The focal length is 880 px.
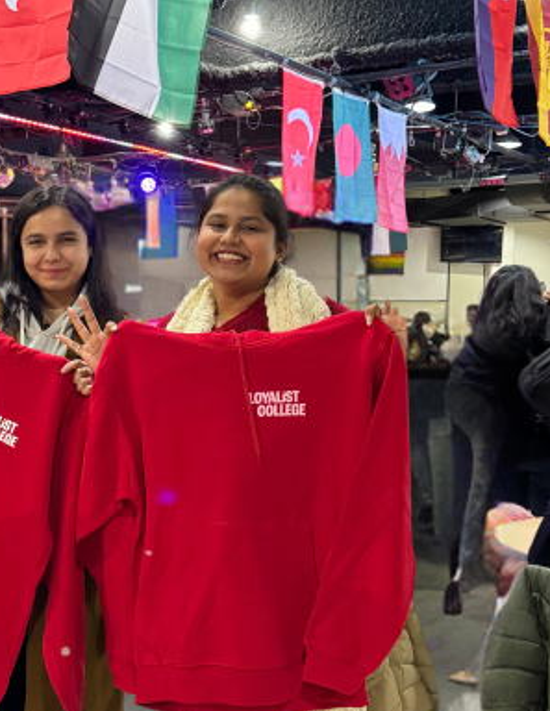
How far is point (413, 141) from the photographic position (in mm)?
10084

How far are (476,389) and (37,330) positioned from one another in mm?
2163

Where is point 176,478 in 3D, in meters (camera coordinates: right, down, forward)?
(-0.19, 0.23, 1.65)

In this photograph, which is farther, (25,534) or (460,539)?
(460,539)

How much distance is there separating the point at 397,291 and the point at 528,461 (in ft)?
24.4

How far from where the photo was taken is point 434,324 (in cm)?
912

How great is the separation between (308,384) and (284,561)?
1.12 ft

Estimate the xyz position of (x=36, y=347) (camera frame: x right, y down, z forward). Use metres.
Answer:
(-0.52, -0.02, 1.91)

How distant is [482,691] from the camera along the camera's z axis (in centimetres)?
216

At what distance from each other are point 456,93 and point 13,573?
7.89 meters

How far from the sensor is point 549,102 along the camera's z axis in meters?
3.03

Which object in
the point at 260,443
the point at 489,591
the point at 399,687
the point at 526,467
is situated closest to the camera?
the point at 260,443

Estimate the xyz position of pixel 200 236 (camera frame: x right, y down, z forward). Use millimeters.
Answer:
(-156, -248, 1862)

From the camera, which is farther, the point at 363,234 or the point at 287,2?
the point at 363,234

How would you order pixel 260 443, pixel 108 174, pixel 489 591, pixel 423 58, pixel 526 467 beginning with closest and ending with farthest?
pixel 260 443 → pixel 526 467 → pixel 489 591 → pixel 423 58 → pixel 108 174

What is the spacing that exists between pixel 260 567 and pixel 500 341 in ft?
6.76

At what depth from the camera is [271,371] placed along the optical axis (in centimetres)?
167

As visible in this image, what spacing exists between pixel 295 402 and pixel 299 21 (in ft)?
16.9

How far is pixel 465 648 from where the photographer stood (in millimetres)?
3919

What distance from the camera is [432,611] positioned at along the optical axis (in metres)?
4.38

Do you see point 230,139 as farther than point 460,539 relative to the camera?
Yes

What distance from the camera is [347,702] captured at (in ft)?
5.44

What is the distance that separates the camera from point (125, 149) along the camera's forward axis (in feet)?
35.8
